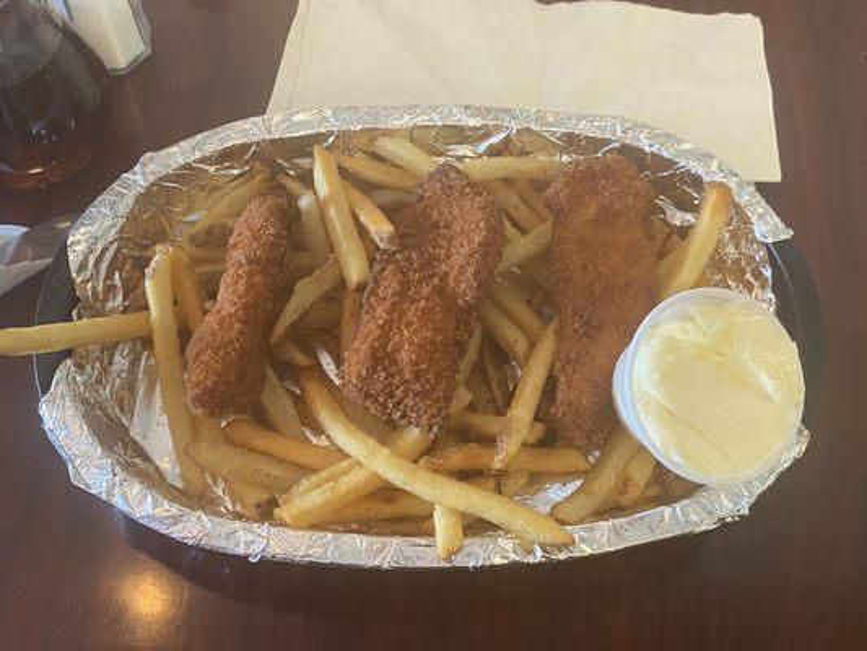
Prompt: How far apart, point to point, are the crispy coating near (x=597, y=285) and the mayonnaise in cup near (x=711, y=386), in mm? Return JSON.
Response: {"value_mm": 54}

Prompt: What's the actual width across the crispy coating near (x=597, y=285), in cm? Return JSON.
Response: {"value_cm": 3.3}

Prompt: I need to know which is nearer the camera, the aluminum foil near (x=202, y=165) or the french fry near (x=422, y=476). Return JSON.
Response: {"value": "french fry"}

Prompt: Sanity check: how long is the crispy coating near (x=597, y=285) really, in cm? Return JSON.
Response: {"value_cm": 10.0}

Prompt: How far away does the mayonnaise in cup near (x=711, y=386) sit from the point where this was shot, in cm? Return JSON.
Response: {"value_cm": 42.1}

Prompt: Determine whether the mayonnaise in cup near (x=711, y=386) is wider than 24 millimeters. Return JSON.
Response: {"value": true}

